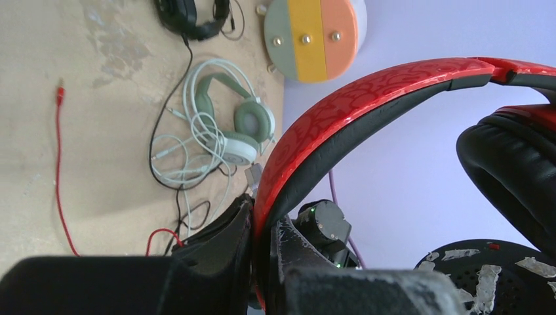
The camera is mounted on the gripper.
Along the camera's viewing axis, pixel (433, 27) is 74.1 centimeters out.
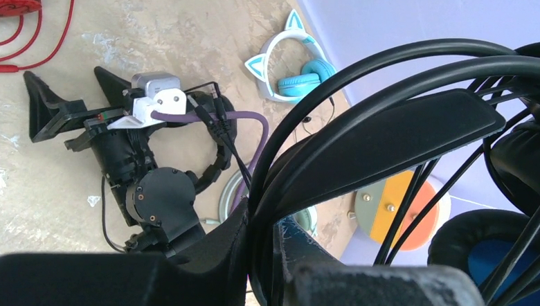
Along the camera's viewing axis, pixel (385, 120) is 11.2 centimeters out.
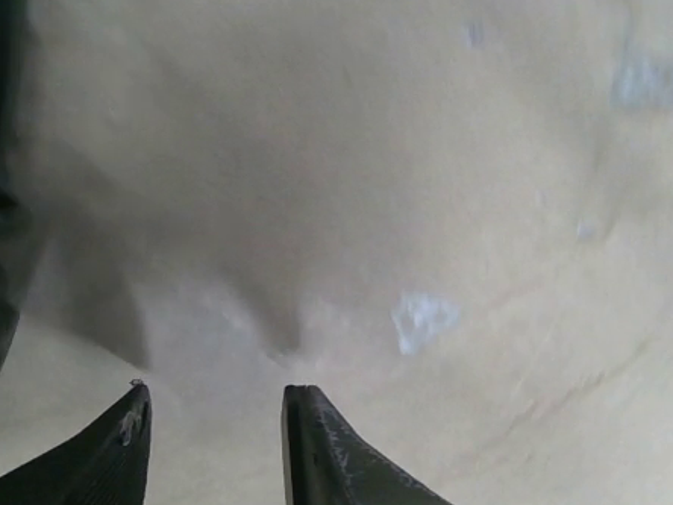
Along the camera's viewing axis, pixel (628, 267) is 16.5 centimeters out.
